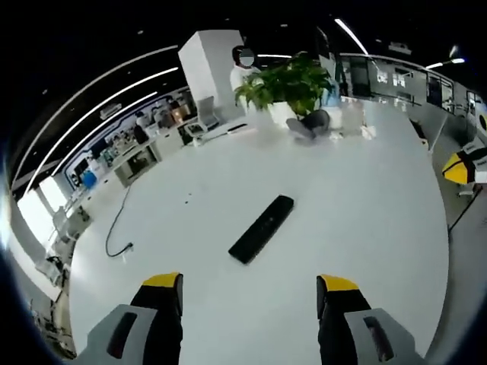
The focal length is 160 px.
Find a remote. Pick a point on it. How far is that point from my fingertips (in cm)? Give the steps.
Where the fingertips would meet: at (248, 258), depth ≈ 12.4 cm
Remote: at (262, 228), depth ≈ 27.1 cm
Ahead = object depth - fingertip depth = 27.1 - 12.4 = 14.7 cm
Right of the fingertips ≈ 2.0 cm
Down from the fingertips ≈ 0.4 cm
Total distance = sqrt(ahead^2 + right^2 + down^2) = sqrt(14.7^2 + 2.0^2 + 0.4^2) = 14.8 cm
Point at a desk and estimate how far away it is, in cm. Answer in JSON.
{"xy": [365, 228], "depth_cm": 21.5}
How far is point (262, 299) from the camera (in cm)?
18.5
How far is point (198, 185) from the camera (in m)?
0.459
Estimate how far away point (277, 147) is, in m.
0.513
